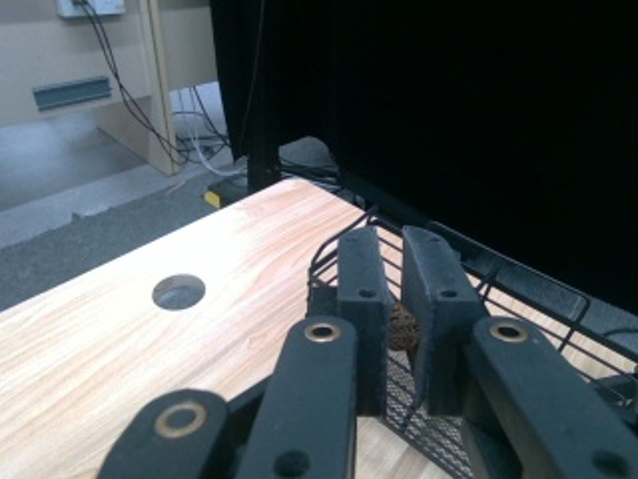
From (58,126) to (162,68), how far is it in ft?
2.59

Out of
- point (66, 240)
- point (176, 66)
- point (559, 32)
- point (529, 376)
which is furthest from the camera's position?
point (176, 66)

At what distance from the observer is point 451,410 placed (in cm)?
8.2

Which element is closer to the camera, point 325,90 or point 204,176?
point 325,90

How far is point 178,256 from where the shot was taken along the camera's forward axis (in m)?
0.47

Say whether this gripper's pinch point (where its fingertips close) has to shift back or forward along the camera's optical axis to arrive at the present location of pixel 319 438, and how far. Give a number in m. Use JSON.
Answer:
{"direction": "back", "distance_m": 0.062}

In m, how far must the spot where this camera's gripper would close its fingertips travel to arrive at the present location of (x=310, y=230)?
0.41

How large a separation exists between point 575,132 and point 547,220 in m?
0.24

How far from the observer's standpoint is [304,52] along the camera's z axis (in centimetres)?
141.3

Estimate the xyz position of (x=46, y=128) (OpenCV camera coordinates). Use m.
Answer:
(-1.174, -0.479, 1.930)

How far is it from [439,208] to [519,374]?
4.353ft

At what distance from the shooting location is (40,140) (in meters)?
1.84

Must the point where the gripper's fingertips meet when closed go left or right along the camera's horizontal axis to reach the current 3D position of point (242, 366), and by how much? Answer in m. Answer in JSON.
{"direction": "left", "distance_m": 0.080}

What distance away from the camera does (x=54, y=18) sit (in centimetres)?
119.6

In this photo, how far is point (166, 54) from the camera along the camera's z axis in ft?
4.82

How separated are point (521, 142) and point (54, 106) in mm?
1317

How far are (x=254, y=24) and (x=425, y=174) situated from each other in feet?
2.21

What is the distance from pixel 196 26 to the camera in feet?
4.90

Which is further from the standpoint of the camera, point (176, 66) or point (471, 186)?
point (176, 66)

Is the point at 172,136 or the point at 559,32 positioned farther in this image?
the point at 172,136

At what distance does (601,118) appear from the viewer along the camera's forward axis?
0.93 metres

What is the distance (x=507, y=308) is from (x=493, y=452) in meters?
0.41

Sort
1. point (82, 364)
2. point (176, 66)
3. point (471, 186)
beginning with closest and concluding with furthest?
point (82, 364) < point (471, 186) < point (176, 66)

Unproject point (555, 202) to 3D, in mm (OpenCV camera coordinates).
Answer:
(609, -95, 1077)

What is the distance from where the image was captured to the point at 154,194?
1602 millimetres

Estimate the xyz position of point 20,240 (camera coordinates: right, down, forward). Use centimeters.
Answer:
(-90.5, 0.3, 136.2)

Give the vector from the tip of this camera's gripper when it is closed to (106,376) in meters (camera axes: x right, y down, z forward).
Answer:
(-0.185, 0.102, 0.241)
